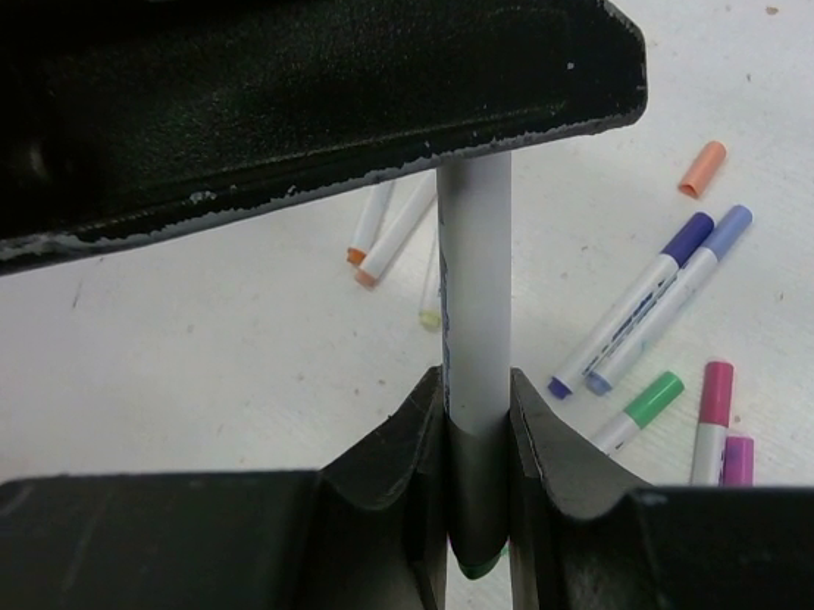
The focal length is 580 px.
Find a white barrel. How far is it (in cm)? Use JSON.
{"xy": [475, 281], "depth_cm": 9.8}
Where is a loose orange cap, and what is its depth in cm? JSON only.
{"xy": [703, 171], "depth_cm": 30.8}
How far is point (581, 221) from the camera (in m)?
0.323
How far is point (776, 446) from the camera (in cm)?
27.0
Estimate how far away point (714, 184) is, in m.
0.313
